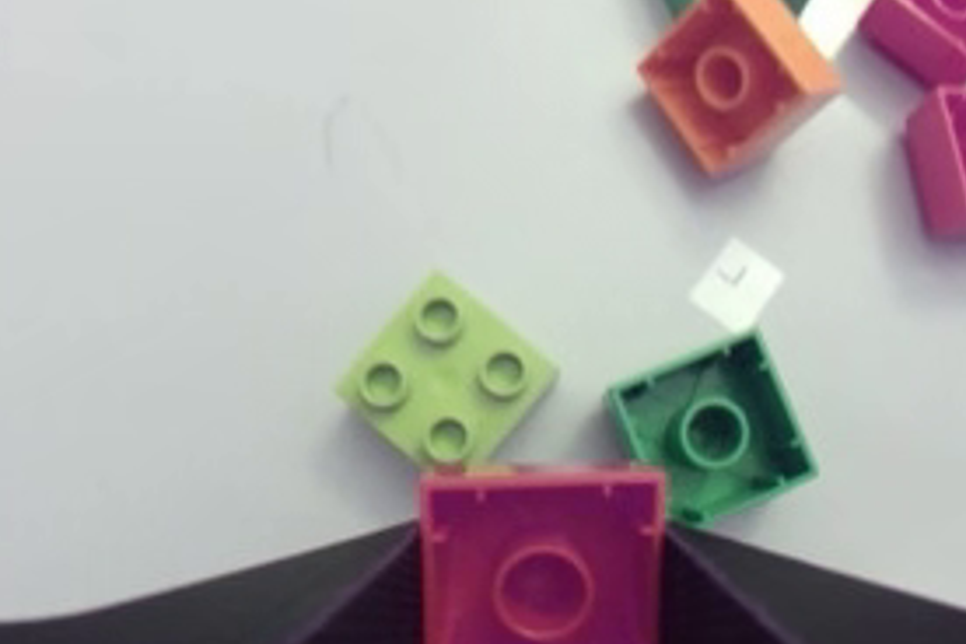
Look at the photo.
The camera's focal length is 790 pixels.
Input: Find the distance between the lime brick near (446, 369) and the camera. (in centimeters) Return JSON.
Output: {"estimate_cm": 15.0}
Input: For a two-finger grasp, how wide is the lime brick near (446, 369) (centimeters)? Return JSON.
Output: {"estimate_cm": 3.2}
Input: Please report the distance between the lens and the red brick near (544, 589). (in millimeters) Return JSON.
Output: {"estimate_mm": 100}
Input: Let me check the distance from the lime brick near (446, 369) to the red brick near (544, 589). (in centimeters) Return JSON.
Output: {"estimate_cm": 5.9}
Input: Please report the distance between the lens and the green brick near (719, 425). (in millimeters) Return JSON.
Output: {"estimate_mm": 153}
